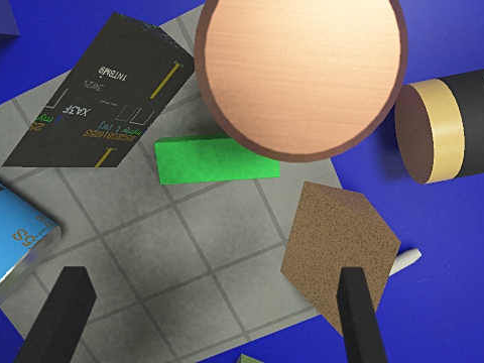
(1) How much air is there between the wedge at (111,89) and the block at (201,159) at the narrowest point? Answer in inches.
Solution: 0.4
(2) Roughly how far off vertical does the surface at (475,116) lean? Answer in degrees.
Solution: 70
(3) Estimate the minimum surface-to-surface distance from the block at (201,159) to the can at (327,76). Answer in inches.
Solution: 0.4
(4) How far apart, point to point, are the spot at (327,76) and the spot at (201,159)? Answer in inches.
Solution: 5.1
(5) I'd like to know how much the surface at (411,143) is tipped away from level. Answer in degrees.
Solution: 90
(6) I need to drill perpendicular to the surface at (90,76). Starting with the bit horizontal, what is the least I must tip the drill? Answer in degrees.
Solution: 22
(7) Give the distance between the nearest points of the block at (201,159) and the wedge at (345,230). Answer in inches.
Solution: 0.7
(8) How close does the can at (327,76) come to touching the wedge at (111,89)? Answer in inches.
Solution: 0.6
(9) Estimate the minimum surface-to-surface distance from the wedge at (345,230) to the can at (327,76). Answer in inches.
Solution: 1.8
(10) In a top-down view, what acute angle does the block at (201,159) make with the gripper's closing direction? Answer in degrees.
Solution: 4
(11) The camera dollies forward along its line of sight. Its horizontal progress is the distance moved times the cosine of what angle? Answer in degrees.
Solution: 73
